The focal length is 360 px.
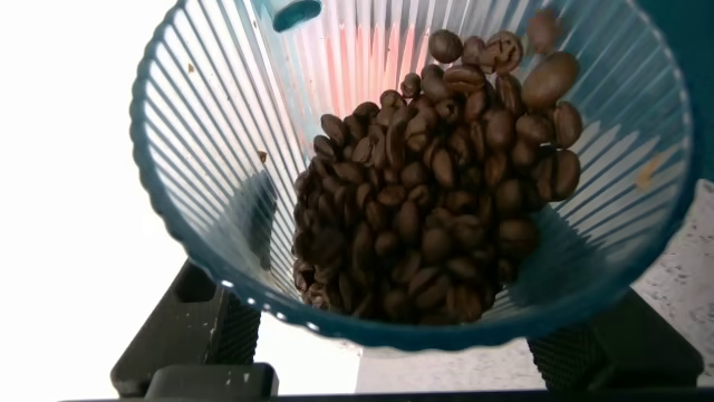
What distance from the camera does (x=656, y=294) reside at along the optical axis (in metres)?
0.185

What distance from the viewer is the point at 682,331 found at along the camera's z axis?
0.178 meters

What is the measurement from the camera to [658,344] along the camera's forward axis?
0.070 metres

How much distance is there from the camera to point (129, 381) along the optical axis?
0.066 metres

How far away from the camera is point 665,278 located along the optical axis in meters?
0.180

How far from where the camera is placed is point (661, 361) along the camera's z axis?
0.221 ft

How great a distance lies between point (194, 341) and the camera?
2.86 inches

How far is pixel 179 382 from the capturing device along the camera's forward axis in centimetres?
6.3
